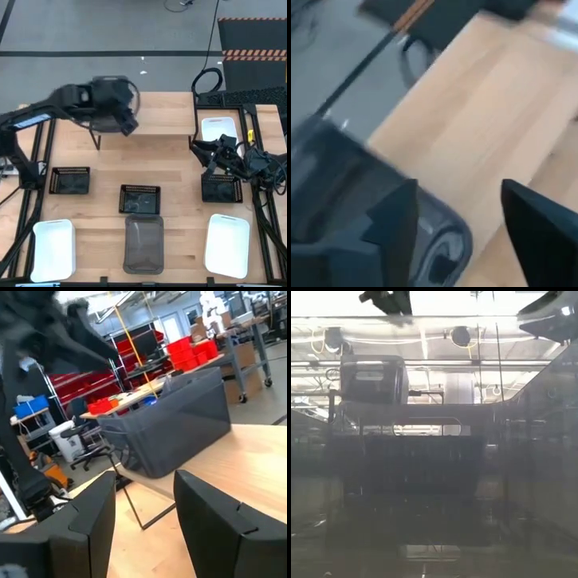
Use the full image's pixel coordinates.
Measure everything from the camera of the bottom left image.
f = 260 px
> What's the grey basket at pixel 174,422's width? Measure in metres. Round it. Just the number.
0.11
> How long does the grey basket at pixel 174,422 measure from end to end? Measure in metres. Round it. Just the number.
0.20
